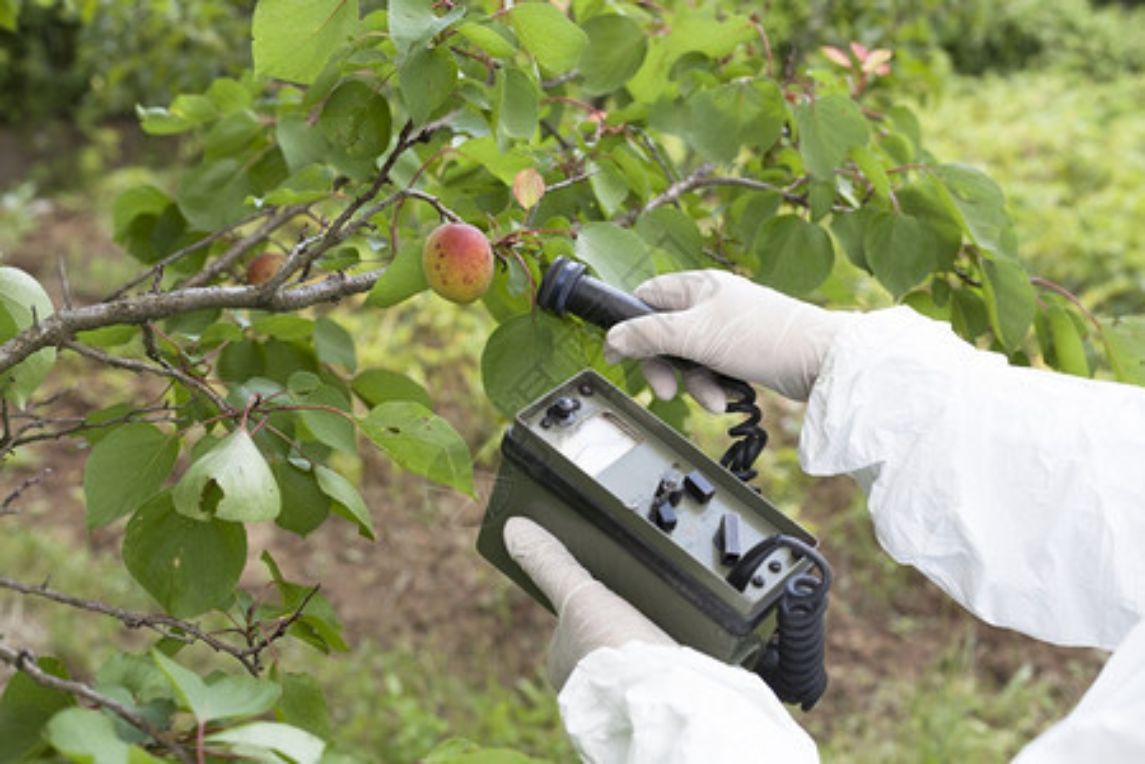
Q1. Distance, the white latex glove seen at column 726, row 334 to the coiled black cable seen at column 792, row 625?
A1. 8.9 inches

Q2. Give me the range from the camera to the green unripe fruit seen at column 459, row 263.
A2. 41.5 inches

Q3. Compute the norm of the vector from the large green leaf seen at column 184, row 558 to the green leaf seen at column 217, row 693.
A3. 8.1 inches

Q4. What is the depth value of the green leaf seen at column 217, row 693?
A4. 33.8 inches

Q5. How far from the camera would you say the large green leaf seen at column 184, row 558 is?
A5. 41.3 inches

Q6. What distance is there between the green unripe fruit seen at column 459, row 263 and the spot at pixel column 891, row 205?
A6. 14.7 inches

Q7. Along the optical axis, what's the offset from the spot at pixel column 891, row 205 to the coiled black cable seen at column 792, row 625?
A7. -10.5 inches

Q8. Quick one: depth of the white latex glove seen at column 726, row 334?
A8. 45.7 inches

